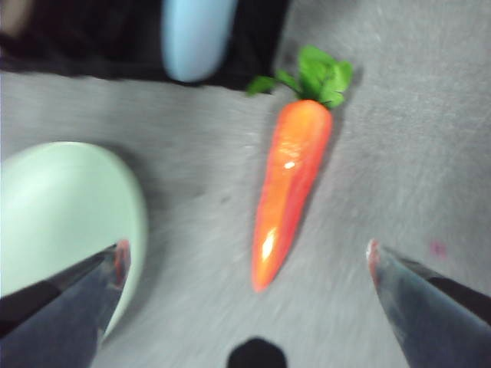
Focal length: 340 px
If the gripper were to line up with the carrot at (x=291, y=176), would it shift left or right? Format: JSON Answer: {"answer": "right"}
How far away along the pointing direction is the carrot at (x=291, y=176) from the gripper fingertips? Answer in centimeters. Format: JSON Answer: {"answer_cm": 11.2}
